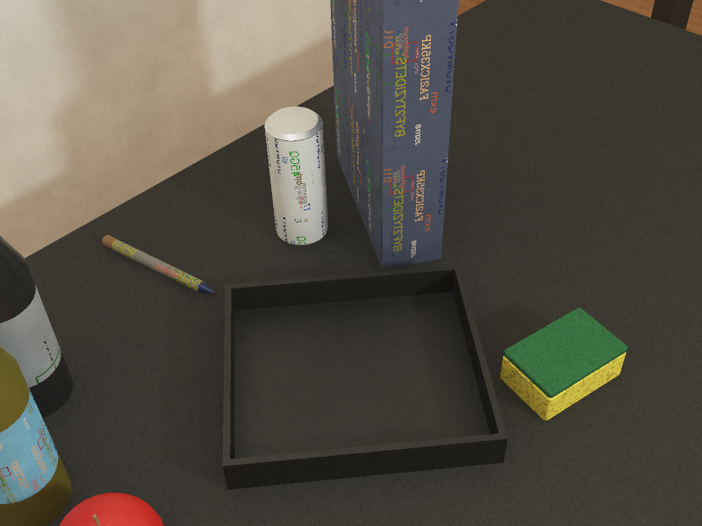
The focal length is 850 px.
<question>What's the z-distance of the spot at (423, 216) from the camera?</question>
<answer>It's 78.7 cm away.</answer>
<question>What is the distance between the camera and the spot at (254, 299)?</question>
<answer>About 77.5 cm.</answer>
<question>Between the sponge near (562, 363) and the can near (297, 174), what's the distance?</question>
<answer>I get 29.1 cm.</answer>
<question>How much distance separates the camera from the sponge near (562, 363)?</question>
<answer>Its depth is about 68.5 cm.</answer>
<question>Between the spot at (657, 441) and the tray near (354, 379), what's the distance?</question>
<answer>Just about 24.8 cm.</answer>
